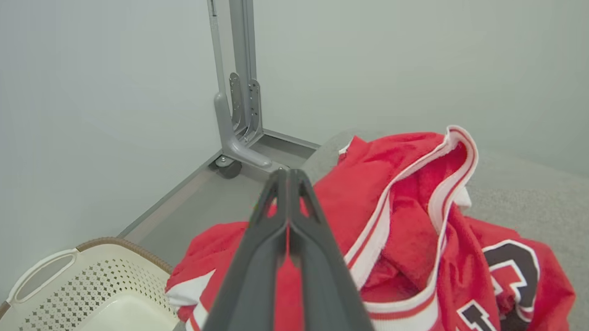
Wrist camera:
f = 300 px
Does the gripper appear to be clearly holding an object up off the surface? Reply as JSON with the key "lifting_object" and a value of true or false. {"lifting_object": false}
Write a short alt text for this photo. A dark gripper points toward crumpled red fabric with white trim on a grey surface, beside a pale perforated basket.
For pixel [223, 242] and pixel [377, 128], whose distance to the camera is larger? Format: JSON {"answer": "pixel [377, 128]"}
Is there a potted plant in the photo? No, there is no potted plant in view.
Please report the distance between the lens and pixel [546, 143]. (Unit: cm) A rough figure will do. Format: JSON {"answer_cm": 63}
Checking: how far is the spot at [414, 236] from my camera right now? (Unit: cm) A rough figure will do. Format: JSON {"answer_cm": 20}
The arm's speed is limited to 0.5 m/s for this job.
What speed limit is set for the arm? The arm's speed limit is 0.5 m/s.
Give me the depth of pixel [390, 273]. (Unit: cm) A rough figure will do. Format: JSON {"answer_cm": 19}
